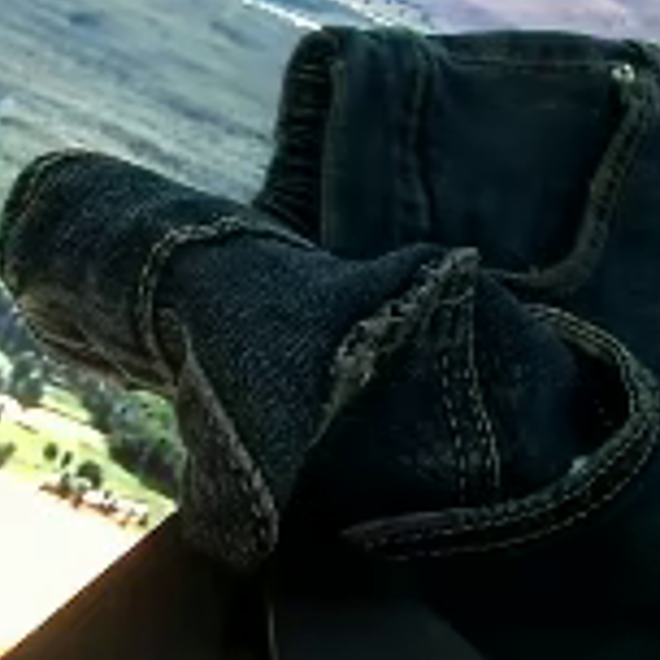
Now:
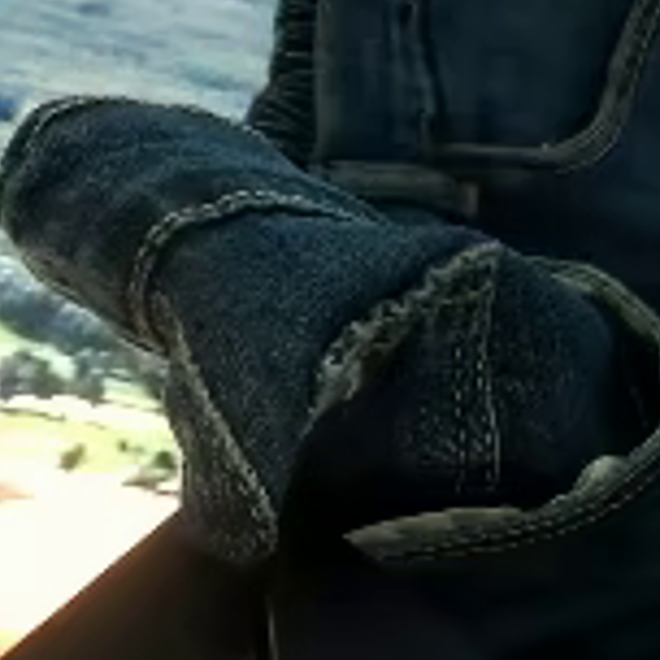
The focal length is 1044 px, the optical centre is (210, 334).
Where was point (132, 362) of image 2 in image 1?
[72, 371]
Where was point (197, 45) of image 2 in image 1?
[179, 73]
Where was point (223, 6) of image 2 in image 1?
[209, 40]
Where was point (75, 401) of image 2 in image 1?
[8, 401]
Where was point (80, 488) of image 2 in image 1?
[4, 487]
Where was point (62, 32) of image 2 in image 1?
[49, 37]
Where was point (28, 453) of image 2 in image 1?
out of view
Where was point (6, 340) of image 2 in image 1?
out of view
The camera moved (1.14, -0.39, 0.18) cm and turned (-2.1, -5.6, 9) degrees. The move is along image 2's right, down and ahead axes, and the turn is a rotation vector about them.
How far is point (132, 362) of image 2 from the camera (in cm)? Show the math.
Same point in image 1: (72, 371)
Lens distortion: small
Without the rotation = (72, 371) rotated by (2.1, 5.6, -9) degrees = (179, 346)
Shift in x = 179 - 132 = 47 px
Pixels from centre = 179 - 210 = -31 px
Depth = (focal length * move right - pixels from centre * move ahead) / shift = (1044 * 1.14 - (-31) * 0.18) / 47 = (1190.16 - (-5.58)) / 47 = 1195.74 / 47 = 25.4 cm
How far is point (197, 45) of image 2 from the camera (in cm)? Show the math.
Same point in image 1: (179, 73)
Lens distortion: small
Without the rotation = (179, 73) rotated by (2.1, 5.6, -9) degrees = (237, 32)
Shift in x = 237 - 197 = 40 px
Pixels from centre = 237 - 210 = 27 px
Depth = (focal length * move right - pixels from centre * move ahead) / shift = (1044 * 1.14 - 27 * 0.18) / 40 = (1190.16 - 4.86) / 40 = 1185.3 / 40 = 29.6 cm
